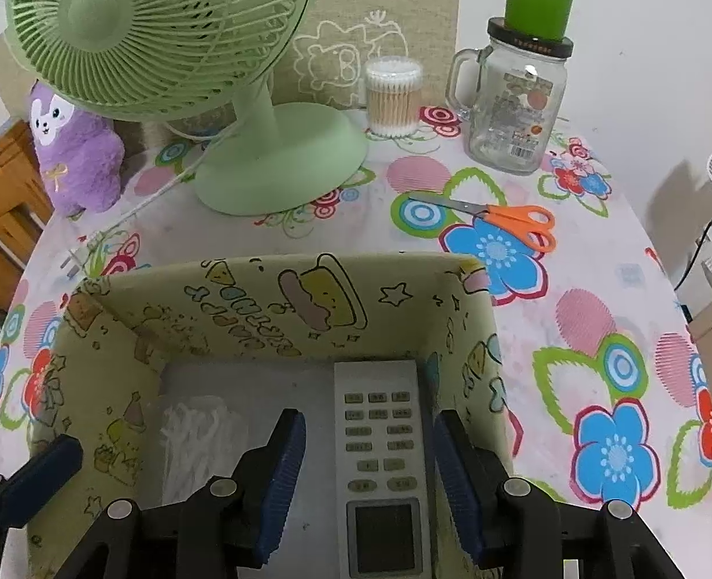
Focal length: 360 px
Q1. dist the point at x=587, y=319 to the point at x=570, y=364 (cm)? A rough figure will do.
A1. approximately 4 centimeters

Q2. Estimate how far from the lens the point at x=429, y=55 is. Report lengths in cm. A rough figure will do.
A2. approximately 34 centimeters

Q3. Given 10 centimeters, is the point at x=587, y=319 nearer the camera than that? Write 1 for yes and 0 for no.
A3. 0

